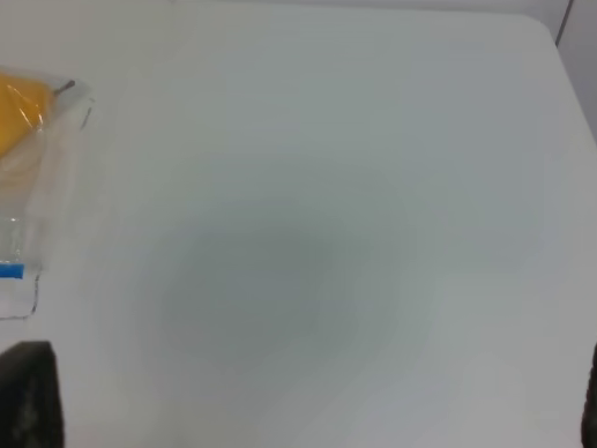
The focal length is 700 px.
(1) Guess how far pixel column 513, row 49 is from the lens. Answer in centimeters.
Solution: 67.0
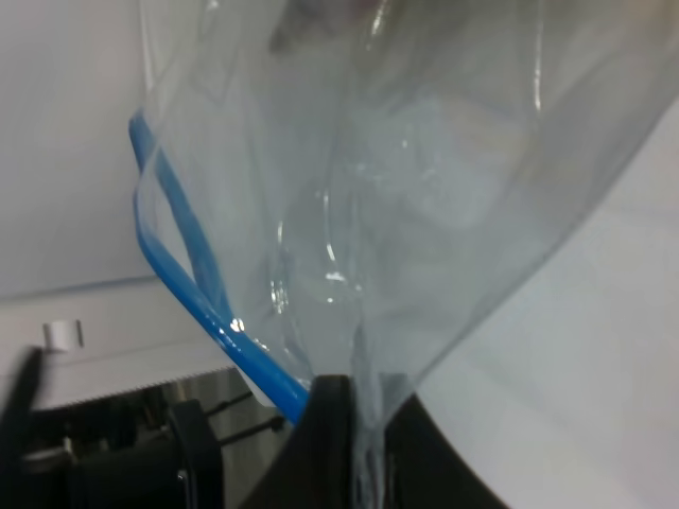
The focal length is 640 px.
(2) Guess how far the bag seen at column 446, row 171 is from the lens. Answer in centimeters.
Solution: 27.2
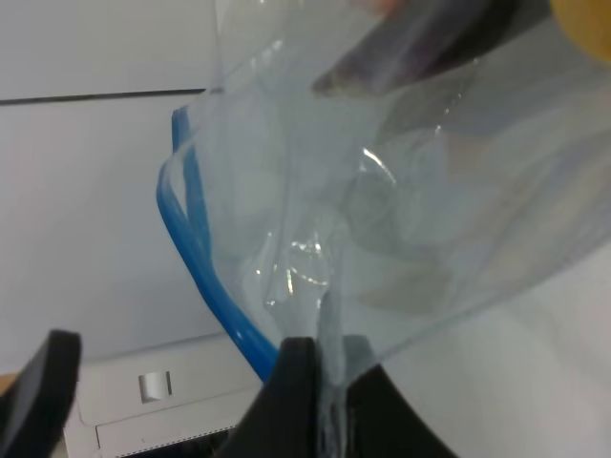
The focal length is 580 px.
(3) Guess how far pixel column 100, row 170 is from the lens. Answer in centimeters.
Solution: 78.8
